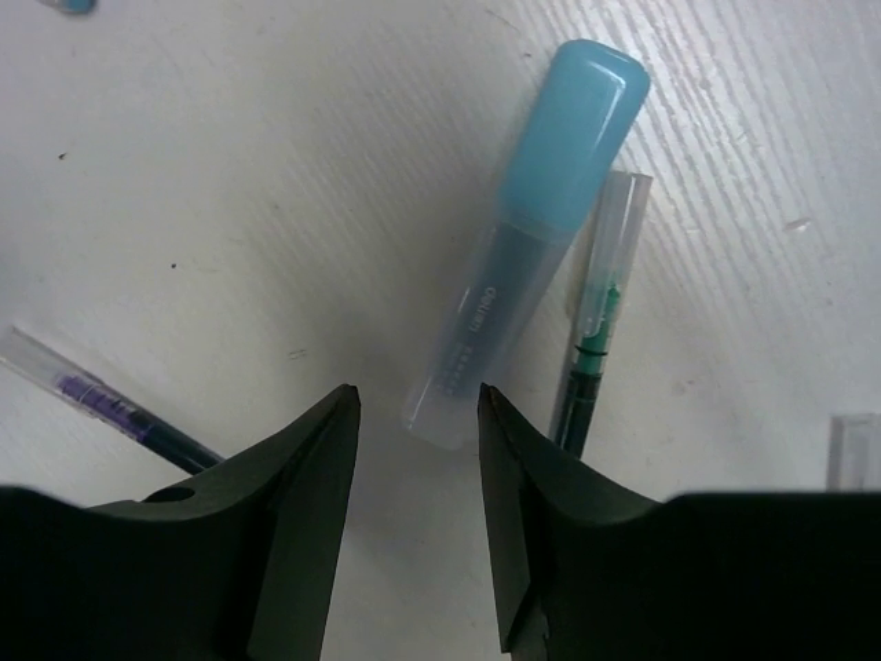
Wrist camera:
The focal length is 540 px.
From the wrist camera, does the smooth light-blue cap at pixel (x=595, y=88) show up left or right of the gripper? Easy: right.
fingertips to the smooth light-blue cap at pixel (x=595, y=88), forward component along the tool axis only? About 1.7in, forward only.
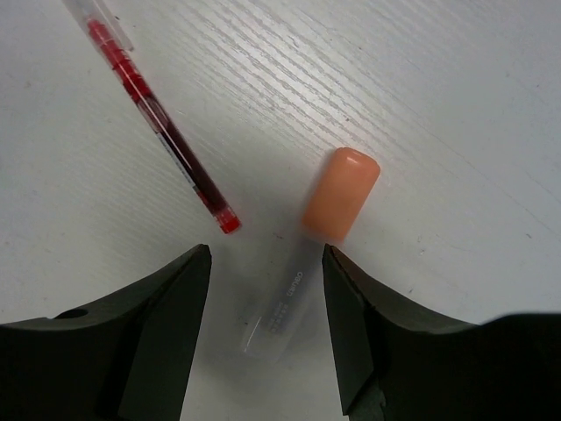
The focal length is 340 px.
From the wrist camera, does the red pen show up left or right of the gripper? Easy: left.
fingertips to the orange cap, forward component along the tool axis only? About 1.2in, forward only.
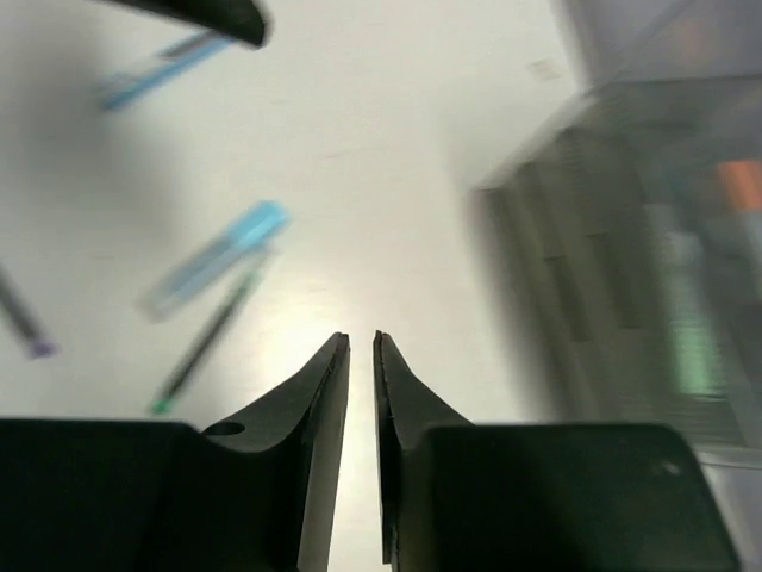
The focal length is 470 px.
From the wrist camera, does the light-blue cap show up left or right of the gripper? Easy: left.
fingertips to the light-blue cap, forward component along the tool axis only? About 7.0in, forward only.
